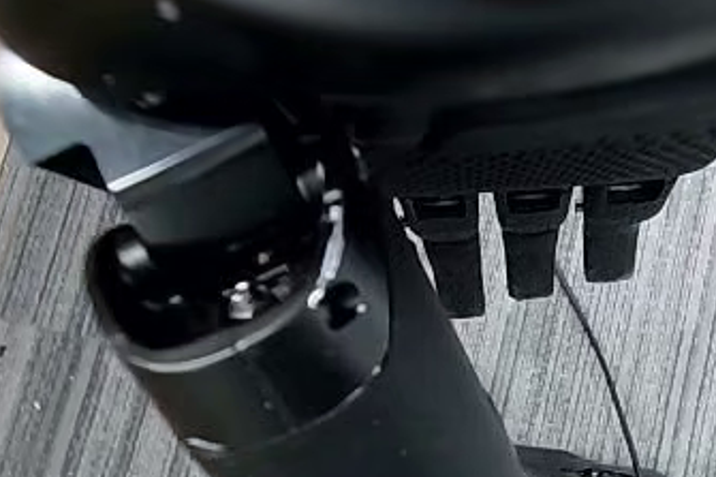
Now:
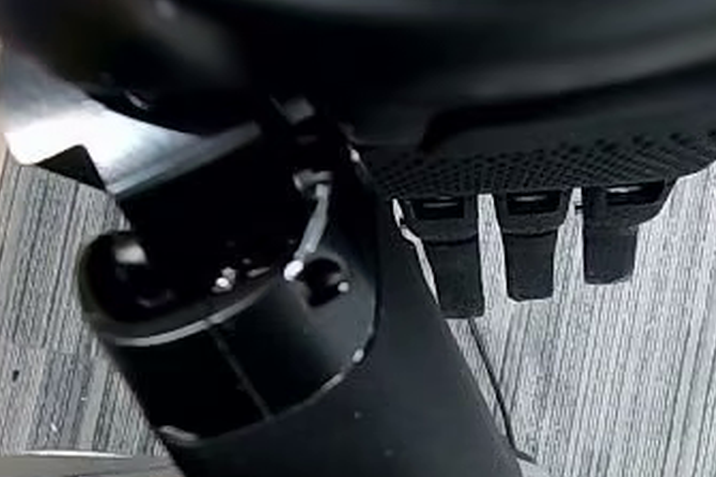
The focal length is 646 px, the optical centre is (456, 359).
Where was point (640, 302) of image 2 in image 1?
[634, 305]
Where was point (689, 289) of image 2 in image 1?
[682, 295]
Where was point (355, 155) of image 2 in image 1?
on the gripper
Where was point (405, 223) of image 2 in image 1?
on the gripper
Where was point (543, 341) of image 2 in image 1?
[539, 339]
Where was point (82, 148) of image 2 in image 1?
on the gripper
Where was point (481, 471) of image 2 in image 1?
on the gripper
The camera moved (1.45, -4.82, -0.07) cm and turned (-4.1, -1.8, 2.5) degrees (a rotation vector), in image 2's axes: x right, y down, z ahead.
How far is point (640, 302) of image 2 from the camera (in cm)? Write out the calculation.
Match in image 1: (634, 305)
Lens distortion: small
Without the rotation = (634, 305) rotated by (4.1, 1.8, -2.5) degrees = (654, 249)
Disparity in y = 249 − 302 = -53 px
Pixels from centre = 249 − 359 = -110 px
Depth = (focal length × move down − pixels from centre × move ahead) ÷ disparity = (646 × (-4.82) − (-110) × (-0.07)) ÷ (-53) = (-3113.72 − 7.7) ÷ (-53) = -3121.42 ÷ (-53) = 58.9 cm
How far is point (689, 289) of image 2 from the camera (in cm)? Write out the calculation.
Match in image 1: (682, 295)
Lens distortion: small
Without the rotation = (682, 295) rotated by (4.1, 1.8, -2.5) degrees = (703, 236)
Disparity in y = 236 − 289 = -53 px
Pixels from centre = 236 − 359 = -123 px
Depth = (focal length × move down − pixels from centre × move ahead) ÷ disparity = (646 × (-4.82) − (-123) × (-0.07)) ÷ (-53) = (-3113.72 − 8.61) ÷ (-53) = -3122.33 ÷ (-53) = 58.9 cm
